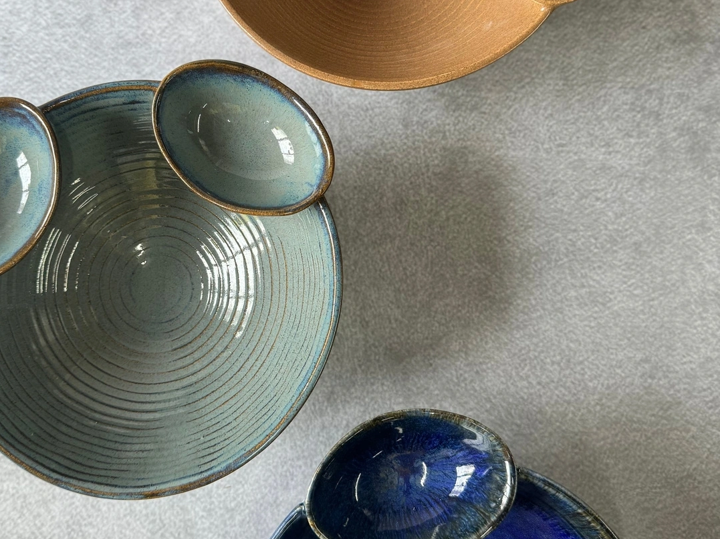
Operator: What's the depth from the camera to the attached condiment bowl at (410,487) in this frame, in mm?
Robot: about 664 mm
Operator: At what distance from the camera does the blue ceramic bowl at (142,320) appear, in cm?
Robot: about 70.4 cm
